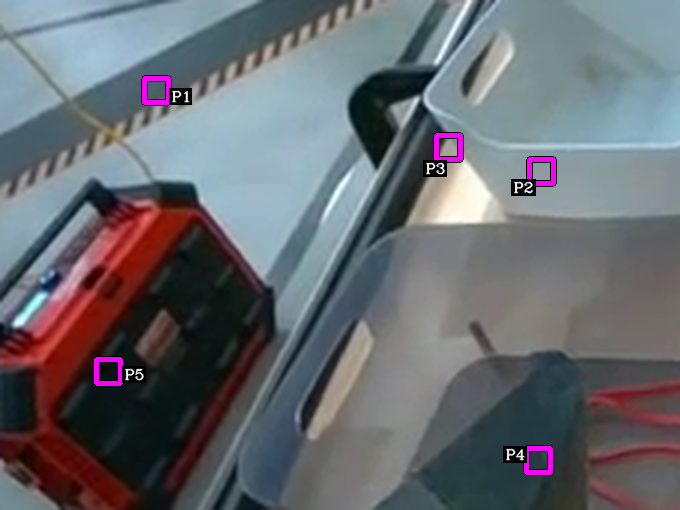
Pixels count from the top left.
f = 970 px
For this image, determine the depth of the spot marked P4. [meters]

Approx. 0.077 m.

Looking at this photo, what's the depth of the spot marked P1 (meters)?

Approx. 3.431 m.

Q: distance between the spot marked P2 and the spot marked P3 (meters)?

Approx. 0.136 m.

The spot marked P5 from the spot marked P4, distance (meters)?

Approx. 1.707 m.

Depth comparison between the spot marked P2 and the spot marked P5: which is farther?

The spot marked P5.

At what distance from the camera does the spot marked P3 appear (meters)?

Approx. 0.619 m.

